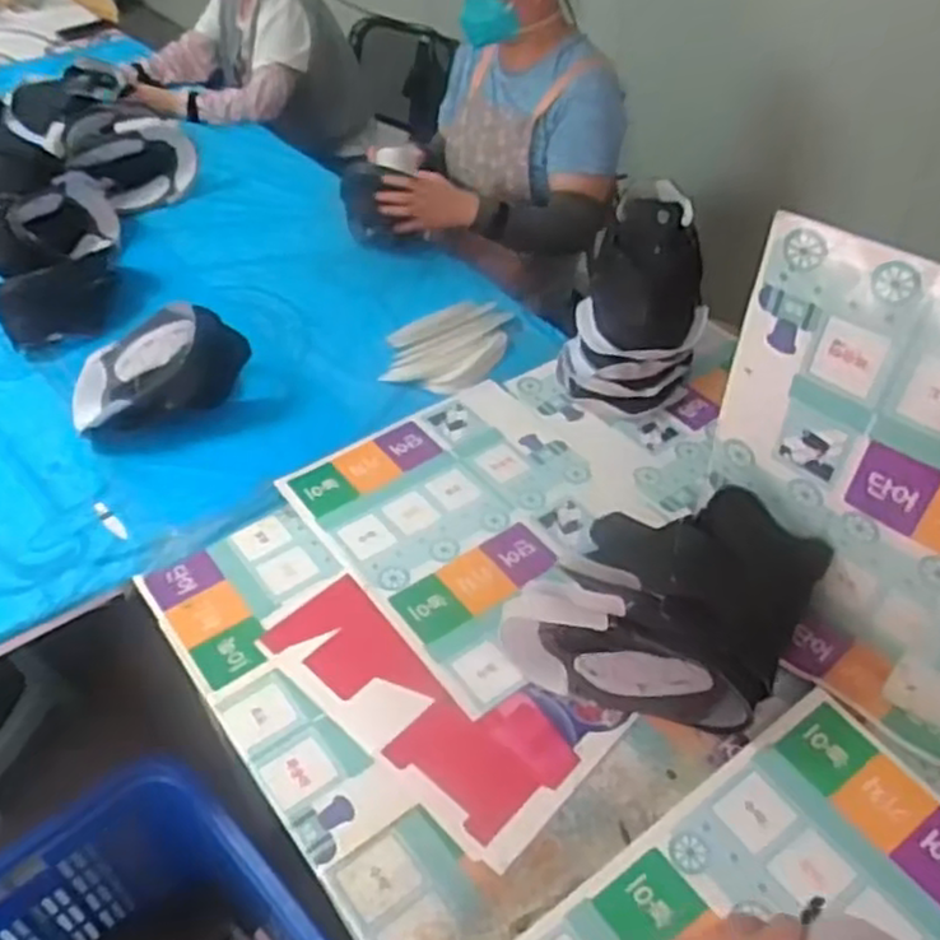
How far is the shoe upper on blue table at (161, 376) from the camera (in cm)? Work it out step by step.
Edges: (71, 399), (250, 347)
Physical size ≈ 28.5 cm
Size in the image = √((250 - 71)² + (399 - 347)²) = 186 px
Focal length ≈ 880 px
Depth = focal length · physical size / size in the image = 880 · 28.5 / 186 = 134.8 cm
